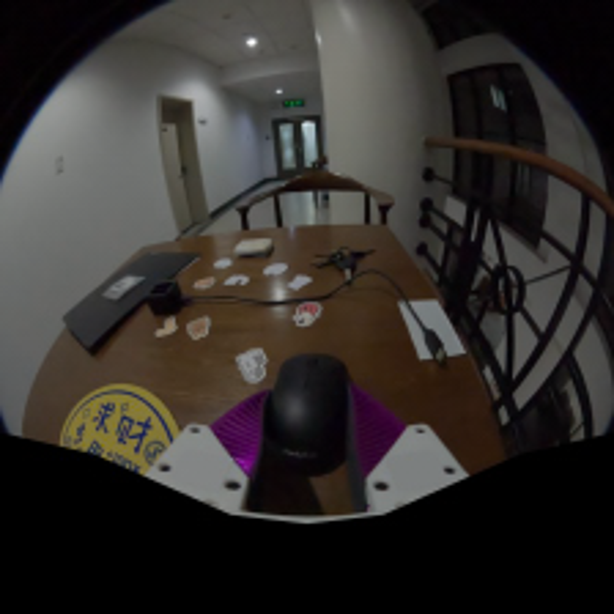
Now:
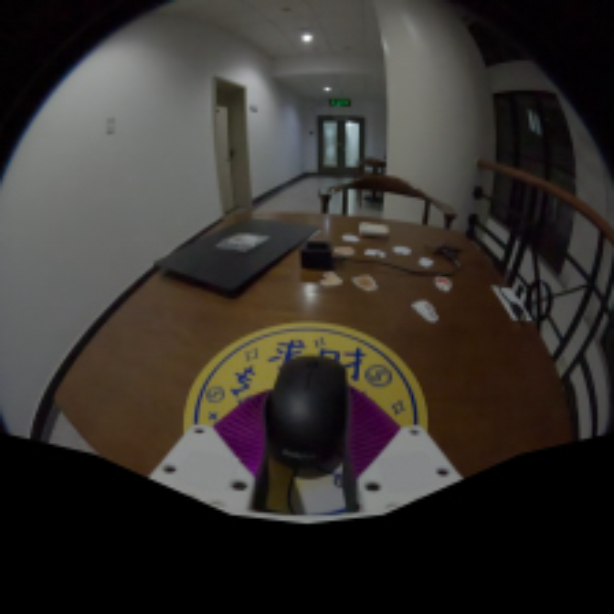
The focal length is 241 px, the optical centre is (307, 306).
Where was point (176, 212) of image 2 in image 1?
[129, 239]
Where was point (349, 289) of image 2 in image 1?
[179, 338]
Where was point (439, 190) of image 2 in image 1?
[383, 179]
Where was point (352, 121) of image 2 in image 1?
[307, 121]
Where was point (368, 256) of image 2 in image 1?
[227, 286]
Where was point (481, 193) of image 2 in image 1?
[432, 175]
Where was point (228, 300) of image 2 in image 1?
[91, 356]
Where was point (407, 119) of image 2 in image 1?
[342, 108]
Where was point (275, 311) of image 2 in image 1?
[110, 369]
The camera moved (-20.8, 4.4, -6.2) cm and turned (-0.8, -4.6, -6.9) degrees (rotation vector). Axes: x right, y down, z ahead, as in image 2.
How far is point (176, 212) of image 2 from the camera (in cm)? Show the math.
Match in image 1: (129, 239)
Lens distortion: too large to triangulate
Depth by eye ≈ 192.8 cm
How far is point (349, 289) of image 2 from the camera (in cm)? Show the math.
Match in image 1: (179, 338)
Lens distortion: too large to triangulate
Depth by eye ≈ 34.6 cm
